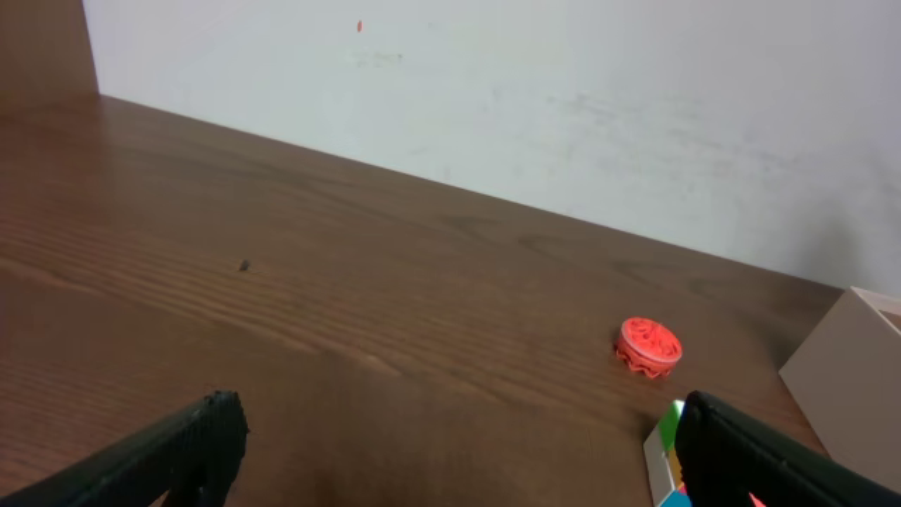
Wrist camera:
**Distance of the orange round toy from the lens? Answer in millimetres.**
375 mm

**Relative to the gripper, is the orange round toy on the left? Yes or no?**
no

